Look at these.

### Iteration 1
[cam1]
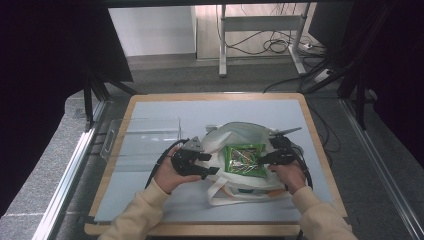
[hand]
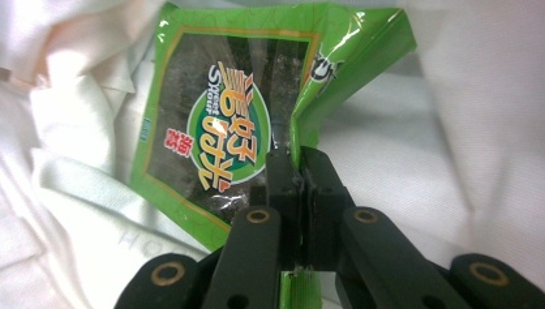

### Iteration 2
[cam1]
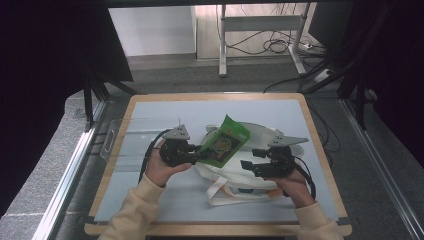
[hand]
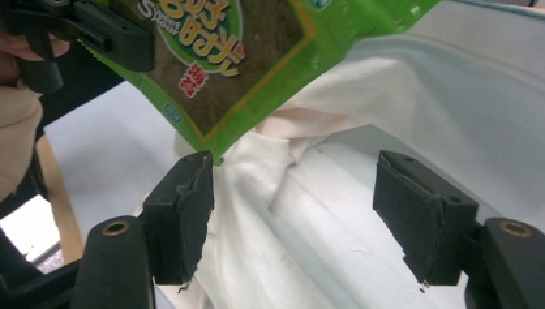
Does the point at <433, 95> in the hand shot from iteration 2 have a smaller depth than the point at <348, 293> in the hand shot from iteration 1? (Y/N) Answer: N
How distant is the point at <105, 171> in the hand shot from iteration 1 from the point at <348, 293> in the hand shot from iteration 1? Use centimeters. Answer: 15.6
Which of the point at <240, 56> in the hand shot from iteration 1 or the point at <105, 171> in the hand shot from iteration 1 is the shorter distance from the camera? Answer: point at <240, 56> in the hand shot from iteration 1
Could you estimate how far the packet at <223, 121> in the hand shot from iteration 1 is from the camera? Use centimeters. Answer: 11.2
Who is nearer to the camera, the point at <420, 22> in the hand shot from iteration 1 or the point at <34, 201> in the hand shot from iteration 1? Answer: point at <420, 22> in the hand shot from iteration 1
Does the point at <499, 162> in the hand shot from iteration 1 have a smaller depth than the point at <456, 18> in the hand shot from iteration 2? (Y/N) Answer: Y
